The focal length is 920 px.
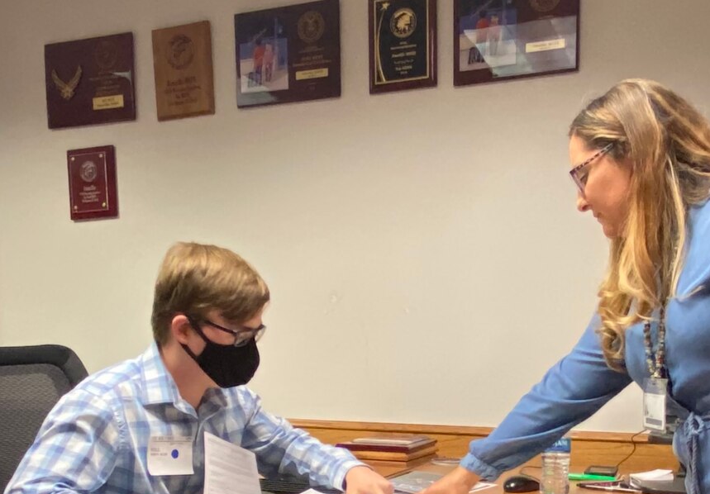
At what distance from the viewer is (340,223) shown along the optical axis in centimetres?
302

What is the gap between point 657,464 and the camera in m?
2.58

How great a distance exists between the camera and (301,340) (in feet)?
10.1

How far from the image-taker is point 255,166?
312cm

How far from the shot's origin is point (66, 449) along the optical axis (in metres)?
1.53

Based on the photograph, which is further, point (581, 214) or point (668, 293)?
point (581, 214)

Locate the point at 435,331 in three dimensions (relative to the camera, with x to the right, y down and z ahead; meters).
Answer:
(0.25, 0.27, 2.91)

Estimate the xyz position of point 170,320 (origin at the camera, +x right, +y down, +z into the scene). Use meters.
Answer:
(-0.35, 0.14, 1.73)

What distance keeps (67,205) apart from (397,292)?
129 centimetres

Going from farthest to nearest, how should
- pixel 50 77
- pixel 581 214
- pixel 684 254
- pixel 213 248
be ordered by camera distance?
pixel 50 77 → pixel 581 214 → pixel 213 248 → pixel 684 254

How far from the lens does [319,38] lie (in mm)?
3031

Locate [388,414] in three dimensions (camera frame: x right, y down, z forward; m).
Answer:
(0.10, 0.54, 2.95)

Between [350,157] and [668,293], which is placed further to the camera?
[350,157]

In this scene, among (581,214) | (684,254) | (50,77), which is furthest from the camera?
(50,77)

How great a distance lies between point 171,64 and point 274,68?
0.39 meters

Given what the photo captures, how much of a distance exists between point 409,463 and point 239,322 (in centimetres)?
95

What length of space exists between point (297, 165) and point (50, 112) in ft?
3.29

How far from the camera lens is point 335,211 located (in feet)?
9.94

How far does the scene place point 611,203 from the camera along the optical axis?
1.45 metres

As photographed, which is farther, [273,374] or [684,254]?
[273,374]

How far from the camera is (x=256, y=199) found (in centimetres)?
312

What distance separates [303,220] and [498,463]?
1.55 meters

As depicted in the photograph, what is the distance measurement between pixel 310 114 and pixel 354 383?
0.90 meters
